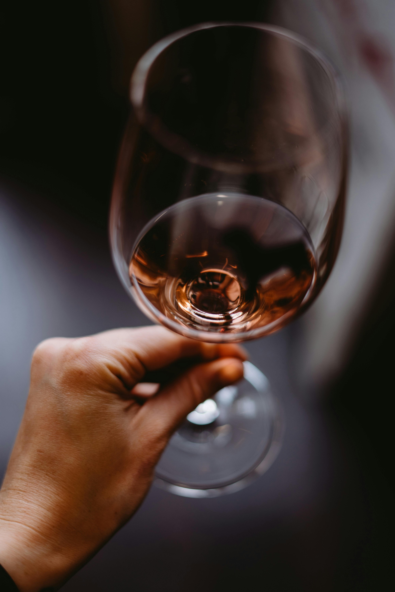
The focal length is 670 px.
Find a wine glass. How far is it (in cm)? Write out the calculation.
Position in the image: (227, 218)
Edges: (217, 492), (238, 26)
Size in pixels = sqrt((238 - 217)**2 + (492 - 26)**2) = 466 px
Real size ~ 17.5 cm
Distance = focal length * real size / size in pixels = 670 * 17.5 / 466 = 25.2 cm
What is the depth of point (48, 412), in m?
0.243
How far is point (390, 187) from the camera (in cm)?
30.1
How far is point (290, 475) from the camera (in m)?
0.323
